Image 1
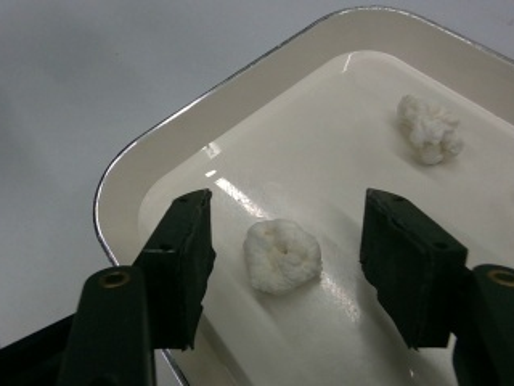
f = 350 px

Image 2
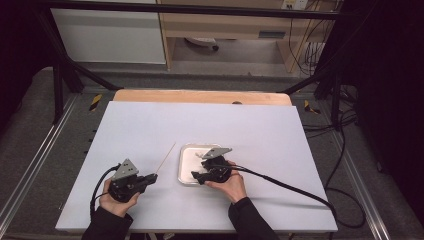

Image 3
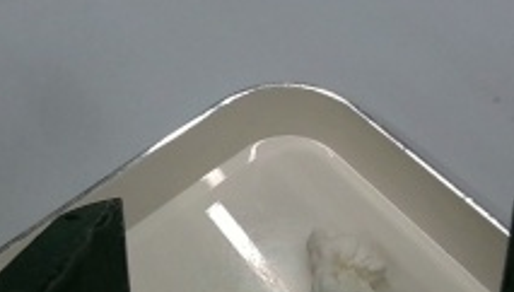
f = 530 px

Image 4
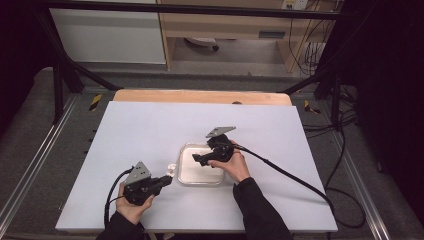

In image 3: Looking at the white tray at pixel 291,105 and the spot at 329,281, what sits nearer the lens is the spot at 329,281.
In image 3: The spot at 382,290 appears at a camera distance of 138 mm.
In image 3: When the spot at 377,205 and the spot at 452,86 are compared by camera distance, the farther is the spot at 452,86.
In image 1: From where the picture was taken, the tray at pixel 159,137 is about 133 mm away.
